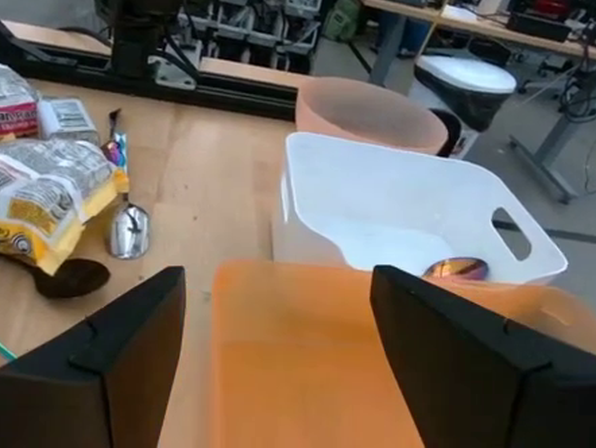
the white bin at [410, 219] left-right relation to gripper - Right.
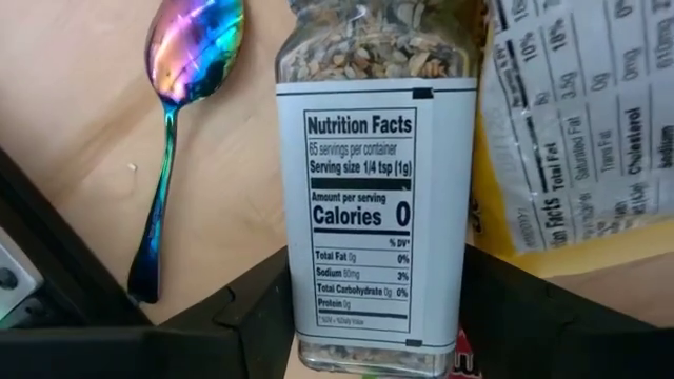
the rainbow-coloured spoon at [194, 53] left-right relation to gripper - Left.
